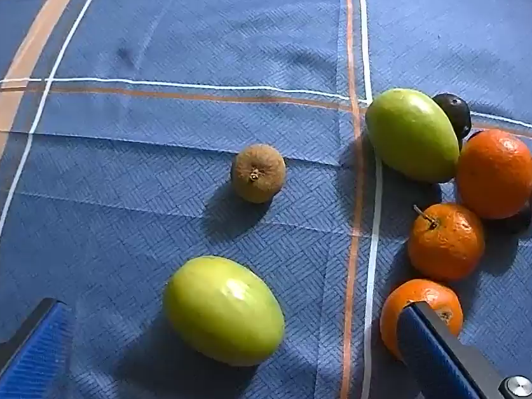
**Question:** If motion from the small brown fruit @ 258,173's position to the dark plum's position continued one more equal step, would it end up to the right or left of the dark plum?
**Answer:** right

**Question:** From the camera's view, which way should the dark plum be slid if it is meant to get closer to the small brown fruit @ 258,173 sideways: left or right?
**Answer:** left

